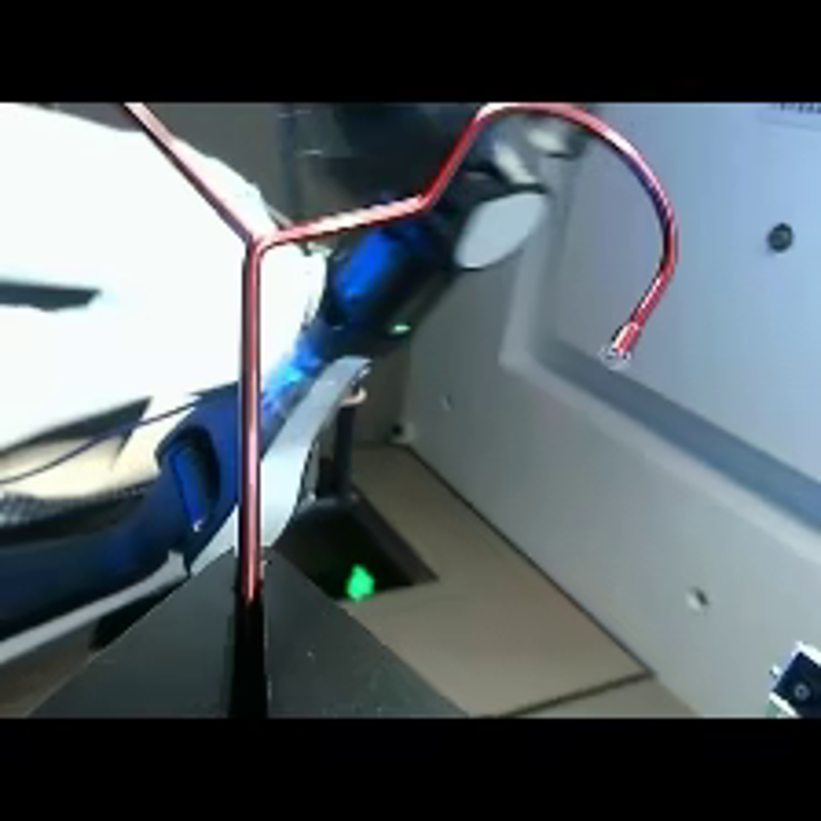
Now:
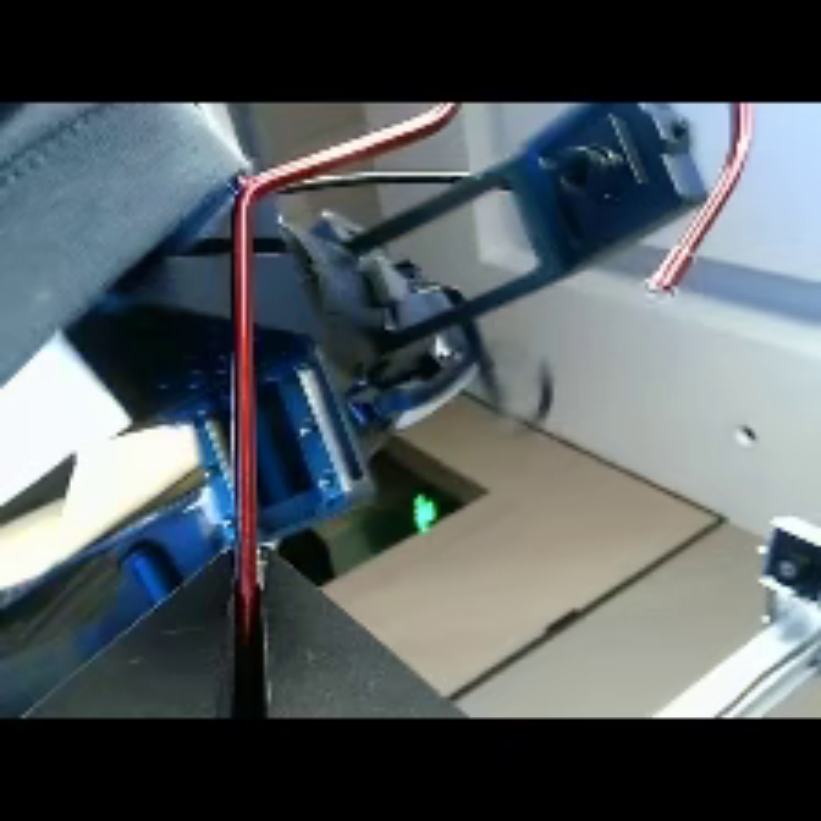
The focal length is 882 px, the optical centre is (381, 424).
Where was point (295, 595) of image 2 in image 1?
on the gripper
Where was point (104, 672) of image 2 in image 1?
on the gripper
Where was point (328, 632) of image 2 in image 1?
on the gripper
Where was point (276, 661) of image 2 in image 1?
on the gripper
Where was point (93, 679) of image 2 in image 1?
on the gripper
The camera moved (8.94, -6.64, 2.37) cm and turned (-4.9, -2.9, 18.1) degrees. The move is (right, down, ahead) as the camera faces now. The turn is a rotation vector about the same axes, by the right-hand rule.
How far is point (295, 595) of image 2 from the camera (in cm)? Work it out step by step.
Same point in image 1: it moves with the camera, so can't triangulate
Depth by eye ~ 13.7 cm
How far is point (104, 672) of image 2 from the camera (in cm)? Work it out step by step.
Same point in image 1: it moves with the camera, so can't triangulate
Depth by eye ~ 10.8 cm
